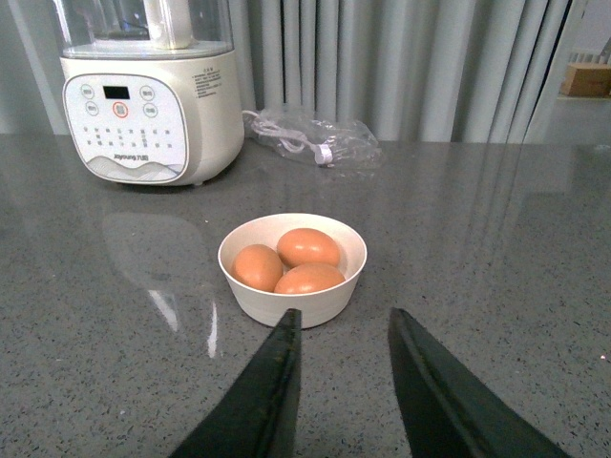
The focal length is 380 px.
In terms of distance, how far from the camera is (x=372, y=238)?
408mm

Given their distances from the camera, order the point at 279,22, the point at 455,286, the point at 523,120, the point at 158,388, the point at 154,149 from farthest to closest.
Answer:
1. the point at 523,120
2. the point at 279,22
3. the point at 154,149
4. the point at 455,286
5. the point at 158,388

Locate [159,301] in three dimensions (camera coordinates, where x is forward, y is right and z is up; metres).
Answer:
(0.317, -0.123, -0.057)

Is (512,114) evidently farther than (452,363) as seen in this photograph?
Yes

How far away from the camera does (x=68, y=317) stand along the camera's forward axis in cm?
30.2

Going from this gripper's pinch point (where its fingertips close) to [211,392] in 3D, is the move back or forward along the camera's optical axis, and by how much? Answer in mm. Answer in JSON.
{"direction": "forward", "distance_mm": 143}

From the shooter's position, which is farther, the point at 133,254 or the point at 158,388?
the point at 133,254

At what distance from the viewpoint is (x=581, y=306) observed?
1.028 feet

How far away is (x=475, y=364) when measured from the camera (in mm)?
262

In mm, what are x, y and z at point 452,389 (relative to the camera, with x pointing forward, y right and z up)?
(69, 27, -29)

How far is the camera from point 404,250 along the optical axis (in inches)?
15.19

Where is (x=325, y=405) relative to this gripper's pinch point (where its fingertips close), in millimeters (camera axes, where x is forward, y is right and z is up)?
(134, 4, -84)

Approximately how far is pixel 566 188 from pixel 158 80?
0.545m

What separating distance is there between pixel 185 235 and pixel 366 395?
0.854 feet

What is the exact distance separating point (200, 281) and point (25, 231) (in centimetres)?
23.7

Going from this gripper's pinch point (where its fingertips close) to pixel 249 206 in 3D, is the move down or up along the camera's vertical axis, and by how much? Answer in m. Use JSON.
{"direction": "up", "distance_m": 0.056}

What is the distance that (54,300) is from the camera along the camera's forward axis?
0.320 metres

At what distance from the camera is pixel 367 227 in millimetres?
427

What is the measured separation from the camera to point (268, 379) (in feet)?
0.238

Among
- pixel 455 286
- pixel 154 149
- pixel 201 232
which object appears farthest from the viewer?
pixel 154 149

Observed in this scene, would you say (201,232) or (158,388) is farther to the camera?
(201,232)

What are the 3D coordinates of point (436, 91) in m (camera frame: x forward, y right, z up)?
(0.675, 0.233, 0.255)

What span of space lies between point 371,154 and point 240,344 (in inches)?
15.69

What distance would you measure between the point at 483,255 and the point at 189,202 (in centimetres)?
34.6

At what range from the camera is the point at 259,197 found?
497 millimetres

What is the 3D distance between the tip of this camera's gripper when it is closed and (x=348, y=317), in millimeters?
209

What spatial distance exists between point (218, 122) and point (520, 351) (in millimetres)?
410
